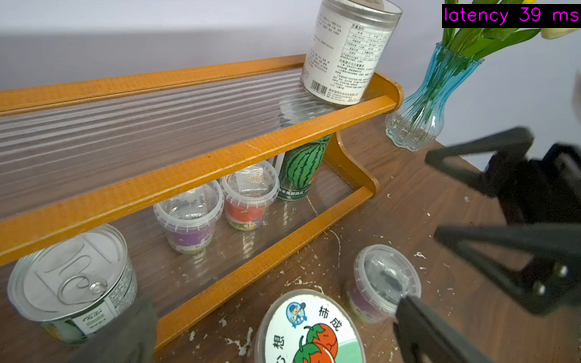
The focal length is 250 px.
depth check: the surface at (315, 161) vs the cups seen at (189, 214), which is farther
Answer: The surface at (315, 161).
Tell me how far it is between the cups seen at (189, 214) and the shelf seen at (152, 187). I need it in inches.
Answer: Roughly 3.7 inches.
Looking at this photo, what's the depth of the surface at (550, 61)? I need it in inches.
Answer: Roughly 19.2 inches.
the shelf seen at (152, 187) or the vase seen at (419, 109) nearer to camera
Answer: The shelf.
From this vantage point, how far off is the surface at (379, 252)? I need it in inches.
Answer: Roughly 11.7 inches.
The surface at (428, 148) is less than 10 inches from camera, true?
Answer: No.
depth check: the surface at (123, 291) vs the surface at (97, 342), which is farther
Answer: The surface at (123, 291).
